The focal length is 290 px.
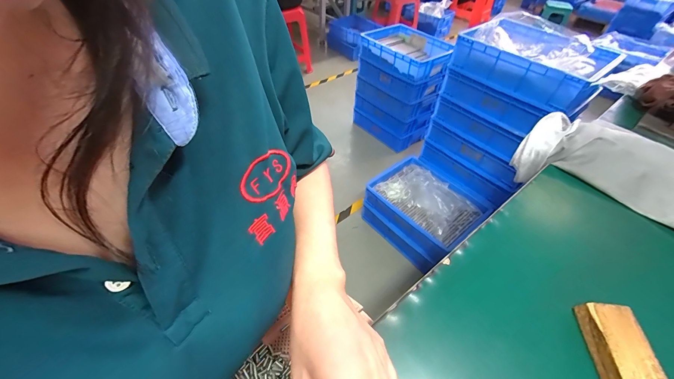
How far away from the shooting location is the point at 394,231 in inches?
44.55

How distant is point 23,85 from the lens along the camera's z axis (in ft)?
0.403

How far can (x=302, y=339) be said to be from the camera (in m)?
0.216

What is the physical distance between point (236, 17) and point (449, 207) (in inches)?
39.95

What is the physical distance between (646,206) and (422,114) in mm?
1151

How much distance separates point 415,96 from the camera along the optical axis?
4.393ft

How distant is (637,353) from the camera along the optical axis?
9.89 inches

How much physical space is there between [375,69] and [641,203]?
120.8 cm

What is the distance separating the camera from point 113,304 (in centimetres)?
15.2

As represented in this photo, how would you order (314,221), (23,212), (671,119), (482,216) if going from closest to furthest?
1. (23,212)
2. (314,221)
3. (671,119)
4. (482,216)

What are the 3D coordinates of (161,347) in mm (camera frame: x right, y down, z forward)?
(-100, 90, 166)

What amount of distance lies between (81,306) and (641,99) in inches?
34.06

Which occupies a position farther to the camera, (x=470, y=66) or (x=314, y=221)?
(x=470, y=66)

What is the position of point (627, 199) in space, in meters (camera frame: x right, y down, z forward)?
(0.395, 0.013, 0.397)

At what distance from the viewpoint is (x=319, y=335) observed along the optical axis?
0.698 ft

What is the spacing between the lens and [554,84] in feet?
2.540

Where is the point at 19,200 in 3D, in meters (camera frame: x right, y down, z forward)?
(-0.136, 0.005, 0.124)

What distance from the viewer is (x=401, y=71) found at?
1.303m

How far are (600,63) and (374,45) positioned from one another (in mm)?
829

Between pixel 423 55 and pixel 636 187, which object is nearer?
pixel 636 187

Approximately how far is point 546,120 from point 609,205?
6.06 inches

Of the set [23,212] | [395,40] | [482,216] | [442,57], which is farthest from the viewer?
[395,40]

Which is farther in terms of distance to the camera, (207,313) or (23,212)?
(207,313)
